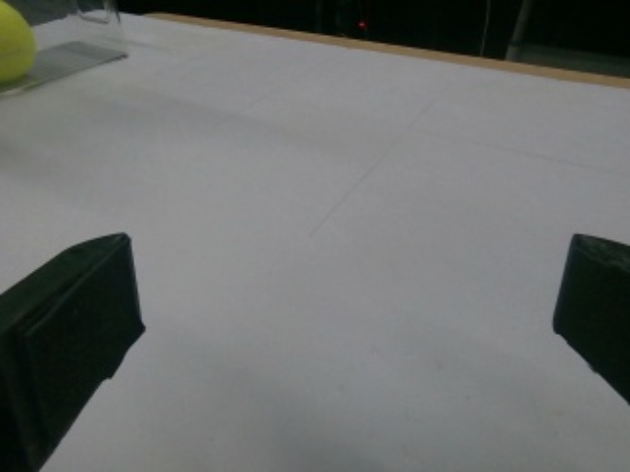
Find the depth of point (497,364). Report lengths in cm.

Roughly 14.9 cm from the viewpoint.

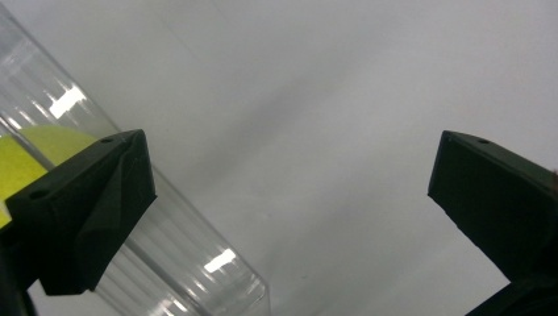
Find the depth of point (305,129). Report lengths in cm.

Roughly 18.8 cm from the viewpoint.

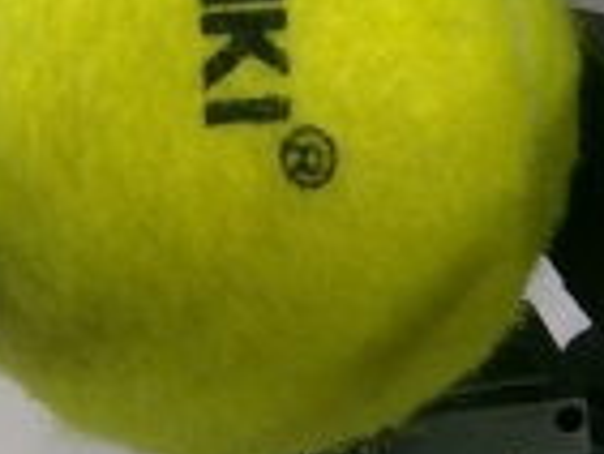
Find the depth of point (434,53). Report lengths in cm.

Roughly 6.7 cm from the viewpoint.

